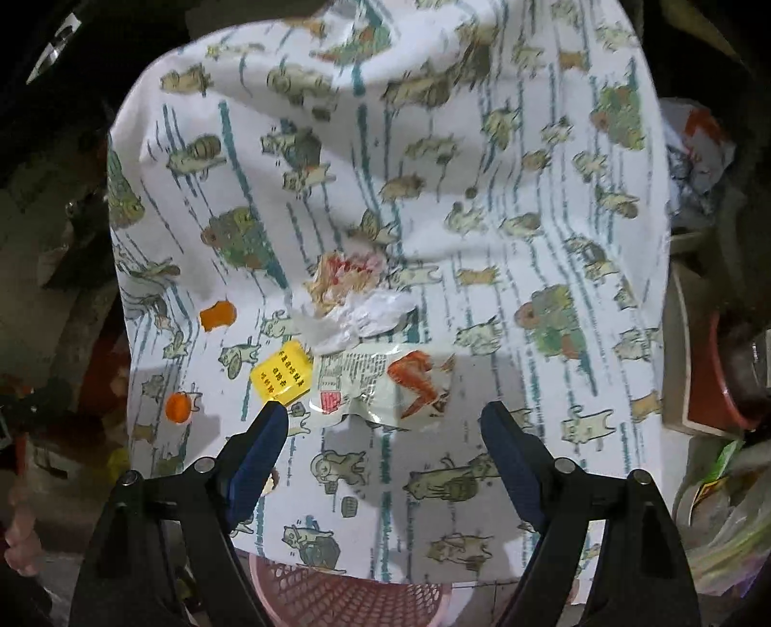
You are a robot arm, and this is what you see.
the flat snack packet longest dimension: 11.1 cm
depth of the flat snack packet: 22.1 cm
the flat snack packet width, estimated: 6.5 cm
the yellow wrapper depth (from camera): 24.7 cm
